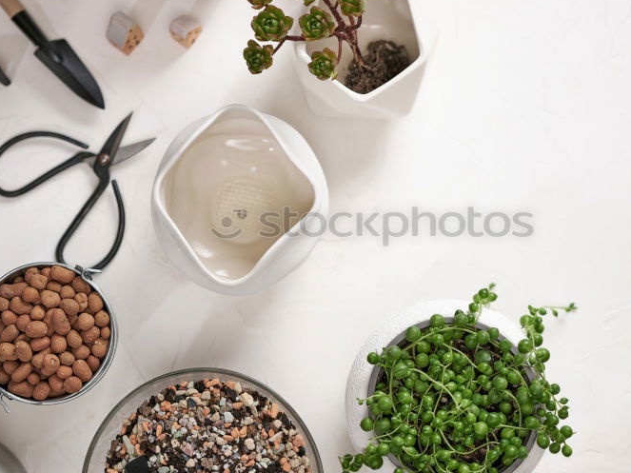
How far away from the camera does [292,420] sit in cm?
104

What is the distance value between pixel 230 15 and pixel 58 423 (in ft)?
2.21

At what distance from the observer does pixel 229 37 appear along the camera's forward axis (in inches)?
43.8

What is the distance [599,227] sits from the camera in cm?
108

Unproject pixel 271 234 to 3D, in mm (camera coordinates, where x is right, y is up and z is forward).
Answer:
(-65, 3, 1091)

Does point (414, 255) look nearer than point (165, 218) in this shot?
No

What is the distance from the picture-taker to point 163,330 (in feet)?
3.67

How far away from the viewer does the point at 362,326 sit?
1095mm

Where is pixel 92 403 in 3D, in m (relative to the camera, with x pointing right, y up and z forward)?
(-0.34, -0.25, 1.12)

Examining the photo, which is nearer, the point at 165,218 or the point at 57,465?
the point at 165,218

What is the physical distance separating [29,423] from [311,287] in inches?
18.6

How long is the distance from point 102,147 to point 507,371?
0.68 m

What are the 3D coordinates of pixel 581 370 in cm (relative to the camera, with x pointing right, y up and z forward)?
(41, -21, 108)

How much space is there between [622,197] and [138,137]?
75 cm

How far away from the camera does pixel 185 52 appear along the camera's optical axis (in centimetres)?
112

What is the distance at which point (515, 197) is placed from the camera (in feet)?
3.57

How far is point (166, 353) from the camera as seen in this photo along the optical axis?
112 centimetres

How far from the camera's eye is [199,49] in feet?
3.66

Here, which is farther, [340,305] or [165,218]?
[340,305]

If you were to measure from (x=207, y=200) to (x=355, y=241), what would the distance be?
9.1 inches

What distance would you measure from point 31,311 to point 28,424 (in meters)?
0.21
